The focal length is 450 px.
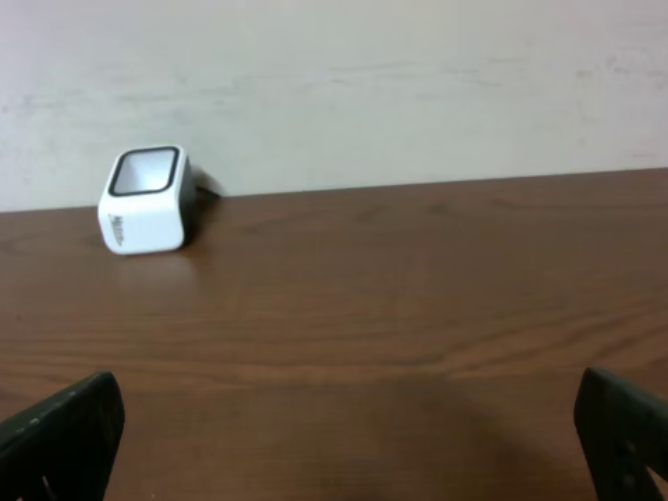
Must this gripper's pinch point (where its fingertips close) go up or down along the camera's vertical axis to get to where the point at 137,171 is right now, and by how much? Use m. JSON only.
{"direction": "up", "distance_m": 0.125}

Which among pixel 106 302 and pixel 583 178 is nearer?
pixel 106 302

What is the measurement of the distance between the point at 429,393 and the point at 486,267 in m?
0.168

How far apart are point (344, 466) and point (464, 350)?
0.130 metres

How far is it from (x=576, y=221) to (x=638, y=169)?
0.662 ft

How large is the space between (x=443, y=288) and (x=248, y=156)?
1.089 feet

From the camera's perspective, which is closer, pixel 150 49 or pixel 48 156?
pixel 150 49

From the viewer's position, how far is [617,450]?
83 mm

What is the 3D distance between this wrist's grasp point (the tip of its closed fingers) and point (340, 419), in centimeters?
21.6

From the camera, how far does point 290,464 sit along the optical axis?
0.892 ft

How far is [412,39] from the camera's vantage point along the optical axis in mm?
530

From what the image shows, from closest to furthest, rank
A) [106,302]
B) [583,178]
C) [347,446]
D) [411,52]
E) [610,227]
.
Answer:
[347,446], [106,302], [610,227], [411,52], [583,178]

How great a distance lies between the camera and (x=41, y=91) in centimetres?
56.7

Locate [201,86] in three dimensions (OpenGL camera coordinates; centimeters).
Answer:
(-16.5, 20.3, -56.2)

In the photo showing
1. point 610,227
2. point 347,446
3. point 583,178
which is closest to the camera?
point 347,446

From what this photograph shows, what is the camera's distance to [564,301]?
38.2 cm

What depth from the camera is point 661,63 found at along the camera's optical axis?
540 millimetres

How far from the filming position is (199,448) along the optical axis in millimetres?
287

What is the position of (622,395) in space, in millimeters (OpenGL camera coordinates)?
(52, -26, -80)

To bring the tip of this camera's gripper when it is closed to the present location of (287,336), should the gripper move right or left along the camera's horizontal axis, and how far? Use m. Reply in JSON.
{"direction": "left", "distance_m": 0.040}

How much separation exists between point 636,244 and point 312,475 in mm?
395

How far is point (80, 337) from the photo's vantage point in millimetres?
394

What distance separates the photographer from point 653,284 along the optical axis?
39.1 cm

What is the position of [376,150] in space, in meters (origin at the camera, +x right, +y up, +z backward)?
(0.057, 0.132, -0.600)

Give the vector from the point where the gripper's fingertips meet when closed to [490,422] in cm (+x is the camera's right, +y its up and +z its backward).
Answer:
(9.8, -7.5, -18.9)

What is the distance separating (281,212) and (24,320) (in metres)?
0.294

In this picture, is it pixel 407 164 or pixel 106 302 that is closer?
pixel 106 302
